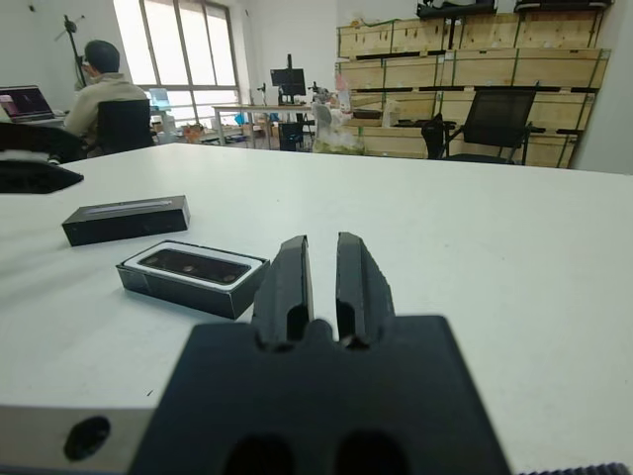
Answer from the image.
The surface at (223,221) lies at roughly 0.356 m from the camera.
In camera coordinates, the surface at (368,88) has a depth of 2.648 m.
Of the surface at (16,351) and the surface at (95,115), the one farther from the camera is the surface at (95,115).
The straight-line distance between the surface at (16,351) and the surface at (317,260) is 0.209 m.
